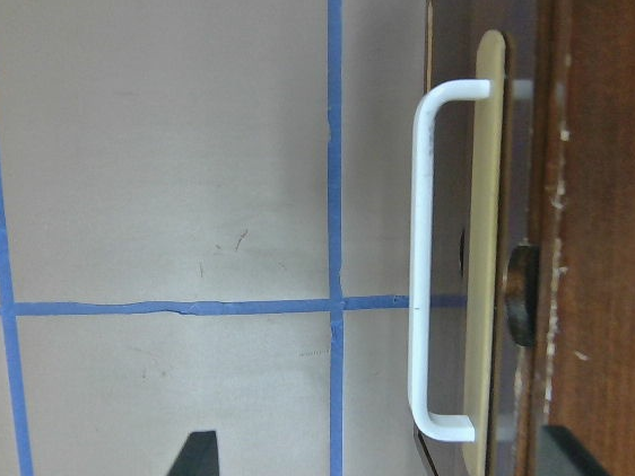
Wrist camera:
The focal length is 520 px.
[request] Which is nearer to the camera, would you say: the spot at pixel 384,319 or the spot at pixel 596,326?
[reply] spot at pixel 596,326
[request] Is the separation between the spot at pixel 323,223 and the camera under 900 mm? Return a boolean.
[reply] true
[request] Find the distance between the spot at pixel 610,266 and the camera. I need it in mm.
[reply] 181
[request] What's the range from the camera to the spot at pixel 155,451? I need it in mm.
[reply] 414
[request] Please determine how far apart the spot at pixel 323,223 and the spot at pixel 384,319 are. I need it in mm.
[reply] 89
